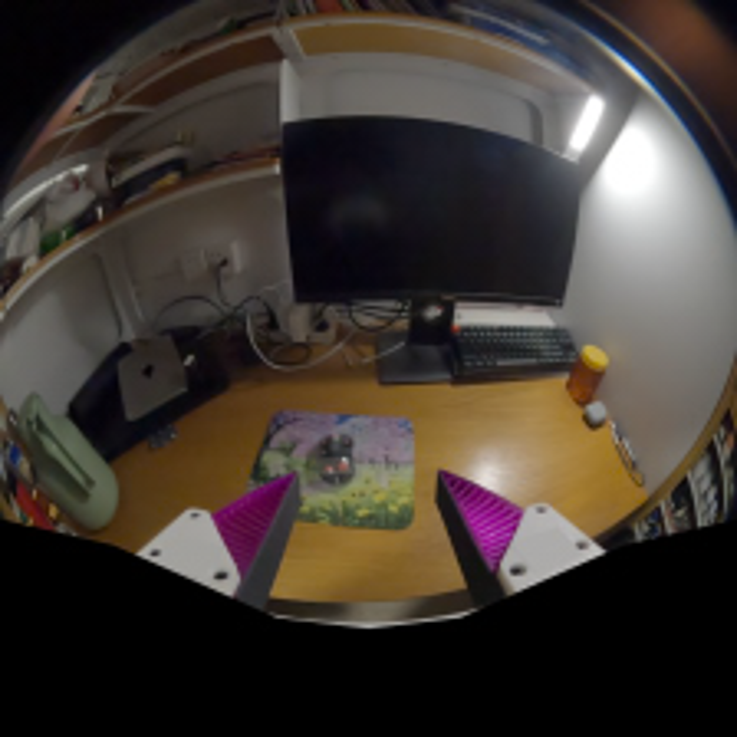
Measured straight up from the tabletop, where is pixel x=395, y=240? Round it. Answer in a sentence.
Its height is 29 cm.
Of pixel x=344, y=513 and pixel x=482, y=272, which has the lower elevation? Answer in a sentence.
Pixel x=344, y=513 is lower.
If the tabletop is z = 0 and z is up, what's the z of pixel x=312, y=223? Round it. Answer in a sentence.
It's 33 cm up.
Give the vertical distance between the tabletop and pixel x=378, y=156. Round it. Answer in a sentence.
It's 43 cm up.
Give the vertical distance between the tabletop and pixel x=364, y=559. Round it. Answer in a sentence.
It's 0 cm up.
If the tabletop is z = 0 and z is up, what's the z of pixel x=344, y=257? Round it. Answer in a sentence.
It's 26 cm up.
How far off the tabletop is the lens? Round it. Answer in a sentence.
The camera is at 41 cm.
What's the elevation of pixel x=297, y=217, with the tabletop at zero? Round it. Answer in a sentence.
It's 34 cm up.
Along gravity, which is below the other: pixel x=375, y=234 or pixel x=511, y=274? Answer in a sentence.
Pixel x=511, y=274 is lower.
